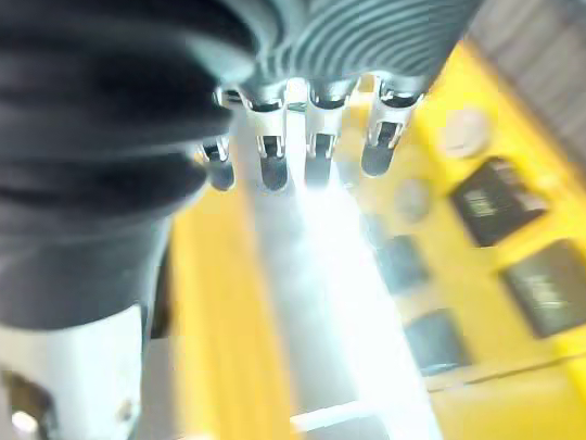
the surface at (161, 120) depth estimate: 0.060 metres
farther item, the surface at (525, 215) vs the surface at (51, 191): the surface at (525, 215)
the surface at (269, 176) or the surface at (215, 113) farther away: the surface at (269, 176)
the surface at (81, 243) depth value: 0.065 metres
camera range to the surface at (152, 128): 0.060 metres
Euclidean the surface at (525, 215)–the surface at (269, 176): 0.623 metres
